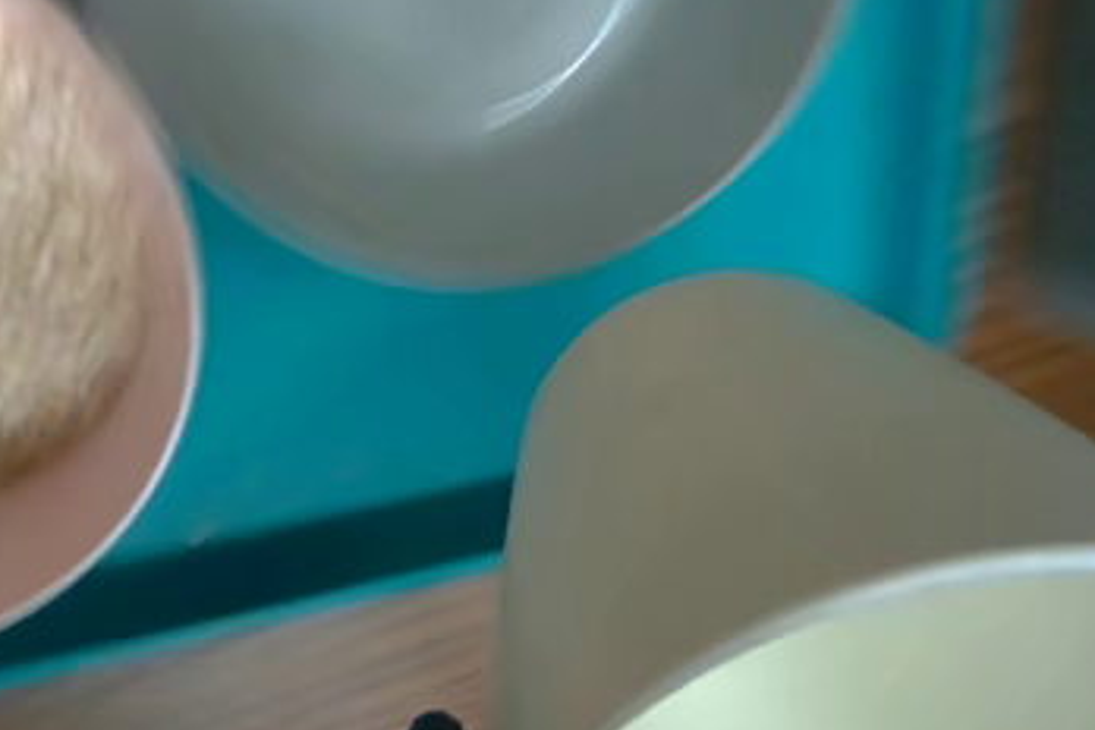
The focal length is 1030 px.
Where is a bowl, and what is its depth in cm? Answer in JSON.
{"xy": [454, 23], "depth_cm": 18.3}
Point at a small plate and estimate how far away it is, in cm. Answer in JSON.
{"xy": [143, 376], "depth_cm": 16.9}
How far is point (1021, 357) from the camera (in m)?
0.26
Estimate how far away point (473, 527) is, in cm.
22.4
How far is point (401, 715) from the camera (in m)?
0.25
